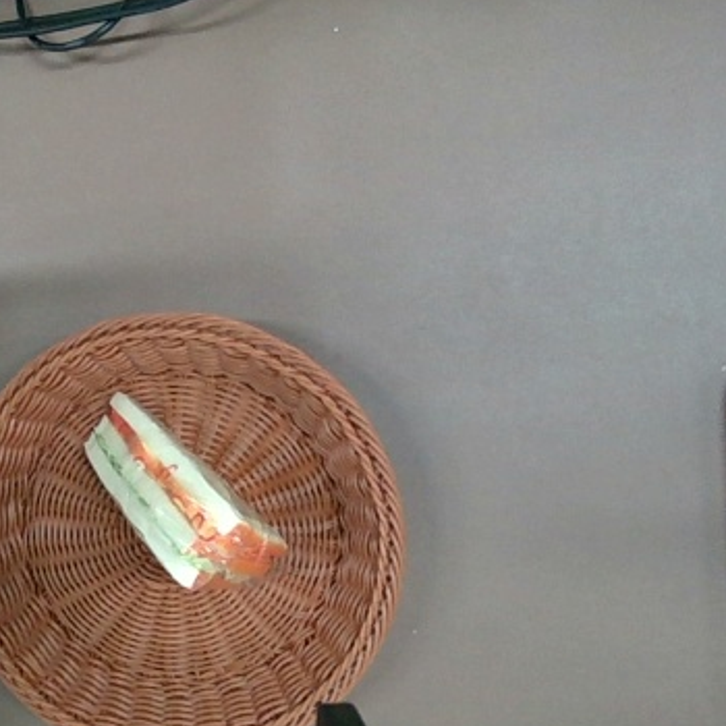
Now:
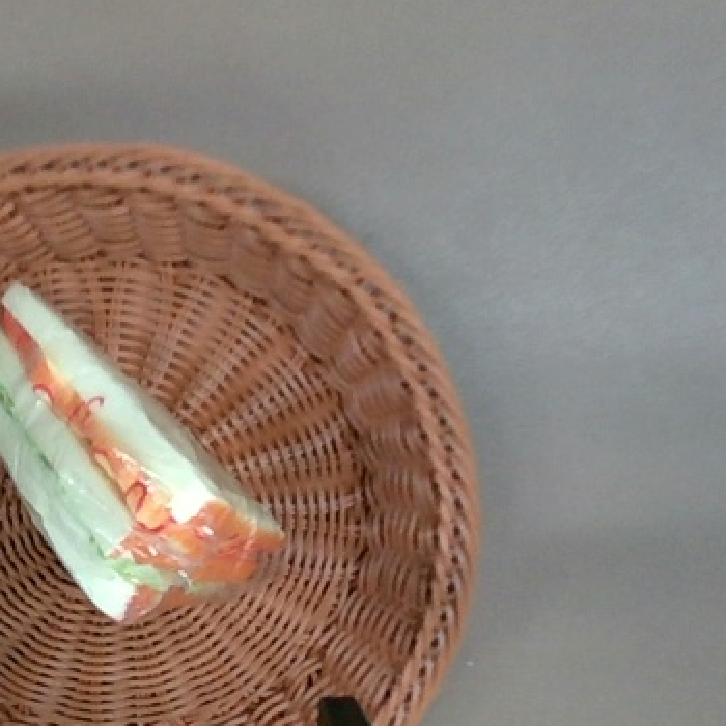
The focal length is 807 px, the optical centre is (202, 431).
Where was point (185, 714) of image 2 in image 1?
[226, 665]
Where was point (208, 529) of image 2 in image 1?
[238, 539]
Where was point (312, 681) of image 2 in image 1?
[307, 641]
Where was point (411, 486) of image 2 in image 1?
[365, 514]
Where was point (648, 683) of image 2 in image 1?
[534, 644]
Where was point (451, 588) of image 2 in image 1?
[388, 577]
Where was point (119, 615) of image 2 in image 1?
[189, 588]
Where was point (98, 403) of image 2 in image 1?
[174, 468]
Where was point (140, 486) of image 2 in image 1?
[199, 515]
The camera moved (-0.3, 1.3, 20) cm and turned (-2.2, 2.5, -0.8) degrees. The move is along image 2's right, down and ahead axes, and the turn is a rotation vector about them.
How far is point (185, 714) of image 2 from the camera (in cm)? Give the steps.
In image 1: (226, 665)
Lens distortion: small
Corrected for the turn = (226, 665) rotated by (2.2, -2.5, 0.8) degrees = (188, 632)
Disparity in y = 632 - 714 = -82 px
Pixels from centre = 632 - 431 = 201 px
Depth = (focal length * move down - pixels from centre * move ahead) / disparity = (807 * 1.3 - 201 * 20) / (-82) = (1049.1 - 4020) / (-82) = -2970.9 / (-82) = 36.2 cm
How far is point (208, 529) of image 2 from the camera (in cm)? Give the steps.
In image 1: (238, 539)
Lens distortion: small
Corrected for the turn = (238, 539) rotated by (2.2, -2.5, 0.8) degrees = (201, 508)
Disparity in y = 508 - 529 = -21 px
Pixels from centre = 508 - 431 = 77 px
Depth = (focal length * move down - pixels from centre * move ahead) / disparity = (807 * 1.3 - 77 * 20) / (-21) = (1049.1 - 1540) / (-21) = -490.9 / (-21) = 23.4 cm
